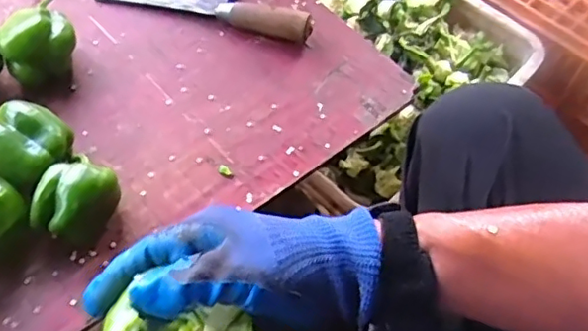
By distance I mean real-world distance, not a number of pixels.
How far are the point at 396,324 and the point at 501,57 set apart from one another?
1.690ft

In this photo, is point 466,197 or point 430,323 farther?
point 466,197

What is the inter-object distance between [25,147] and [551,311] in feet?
1.30

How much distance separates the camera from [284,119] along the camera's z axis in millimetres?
574

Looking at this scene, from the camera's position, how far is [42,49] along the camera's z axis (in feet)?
1.80

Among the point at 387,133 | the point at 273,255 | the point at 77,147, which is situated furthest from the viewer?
the point at 387,133

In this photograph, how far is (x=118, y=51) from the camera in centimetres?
60.9

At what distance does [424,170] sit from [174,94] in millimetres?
253

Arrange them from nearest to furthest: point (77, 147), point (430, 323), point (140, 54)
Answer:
point (430, 323)
point (77, 147)
point (140, 54)

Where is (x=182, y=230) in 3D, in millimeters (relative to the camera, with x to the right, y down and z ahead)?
(-68, 39, 365)

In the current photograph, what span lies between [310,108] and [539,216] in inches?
10.76

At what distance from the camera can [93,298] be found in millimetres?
374

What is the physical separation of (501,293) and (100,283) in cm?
24.1

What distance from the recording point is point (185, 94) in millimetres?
577

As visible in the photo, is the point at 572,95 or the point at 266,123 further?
the point at 572,95

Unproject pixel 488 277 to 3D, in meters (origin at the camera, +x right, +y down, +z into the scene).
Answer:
(0.112, 0.064, 0.355)

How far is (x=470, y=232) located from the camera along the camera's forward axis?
0.36 m

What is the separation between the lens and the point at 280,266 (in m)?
0.34

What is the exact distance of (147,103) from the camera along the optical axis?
57.2 centimetres

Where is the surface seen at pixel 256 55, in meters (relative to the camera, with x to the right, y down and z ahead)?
(-0.039, -0.115, 0.619)

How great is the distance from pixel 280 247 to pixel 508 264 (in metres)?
0.13

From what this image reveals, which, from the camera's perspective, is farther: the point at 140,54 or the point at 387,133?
the point at 387,133

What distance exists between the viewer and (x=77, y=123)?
0.56 m
